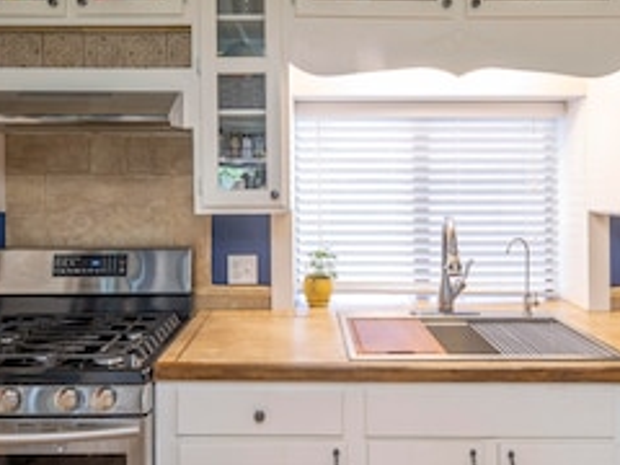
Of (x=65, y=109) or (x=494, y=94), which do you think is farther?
(x=494, y=94)

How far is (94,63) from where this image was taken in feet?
8.00

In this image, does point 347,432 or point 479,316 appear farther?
point 479,316

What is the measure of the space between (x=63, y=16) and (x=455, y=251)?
1.62 meters

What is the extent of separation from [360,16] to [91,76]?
93 cm

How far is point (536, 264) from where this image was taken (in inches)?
108

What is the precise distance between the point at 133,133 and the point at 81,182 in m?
0.28

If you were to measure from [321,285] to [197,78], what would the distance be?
90 cm

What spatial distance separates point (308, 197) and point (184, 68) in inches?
30.0

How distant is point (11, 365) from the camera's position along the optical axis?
1.91 metres

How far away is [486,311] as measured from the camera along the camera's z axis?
2.58 meters

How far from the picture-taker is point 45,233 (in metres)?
2.59

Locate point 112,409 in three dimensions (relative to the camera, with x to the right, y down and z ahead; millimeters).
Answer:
(-525, 461, 1869)

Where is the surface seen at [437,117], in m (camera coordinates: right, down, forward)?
(0.52, -0.48, 2.68)

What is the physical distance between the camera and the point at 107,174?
2.56m

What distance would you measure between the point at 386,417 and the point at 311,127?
125 centimetres

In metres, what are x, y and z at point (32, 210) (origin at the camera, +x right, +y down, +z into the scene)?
(-1.05, -0.10, 2.59)

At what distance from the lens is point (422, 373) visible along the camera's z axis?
190cm

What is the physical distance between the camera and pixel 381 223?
2.76m

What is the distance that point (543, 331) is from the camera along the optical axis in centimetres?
228

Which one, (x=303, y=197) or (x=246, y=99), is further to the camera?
(x=303, y=197)
